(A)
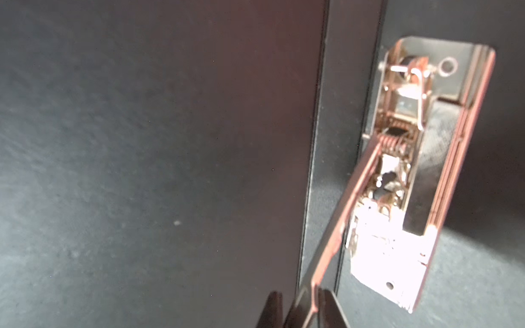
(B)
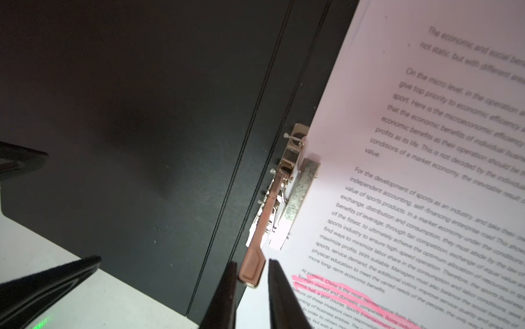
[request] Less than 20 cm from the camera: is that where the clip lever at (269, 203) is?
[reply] Yes
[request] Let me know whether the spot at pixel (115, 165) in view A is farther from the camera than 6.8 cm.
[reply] Yes
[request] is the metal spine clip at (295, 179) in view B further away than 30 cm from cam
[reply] No
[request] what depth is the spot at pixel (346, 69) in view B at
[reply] Roughly 11.5 cm.
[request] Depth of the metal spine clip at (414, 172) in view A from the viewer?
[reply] Roughly 9.9 cm from the viewpoint.
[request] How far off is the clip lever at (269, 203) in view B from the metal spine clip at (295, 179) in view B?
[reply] Approximately 2.4 cm.
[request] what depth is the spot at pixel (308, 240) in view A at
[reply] The camera is 15.3 cm from the spot at pixel (308, 240) in view A.
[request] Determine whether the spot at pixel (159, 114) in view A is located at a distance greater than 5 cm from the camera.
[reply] Yes
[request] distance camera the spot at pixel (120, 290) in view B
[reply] Estimated at 20.4 cm.
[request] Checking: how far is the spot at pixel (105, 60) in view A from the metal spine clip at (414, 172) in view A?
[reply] About 10.3 cm.
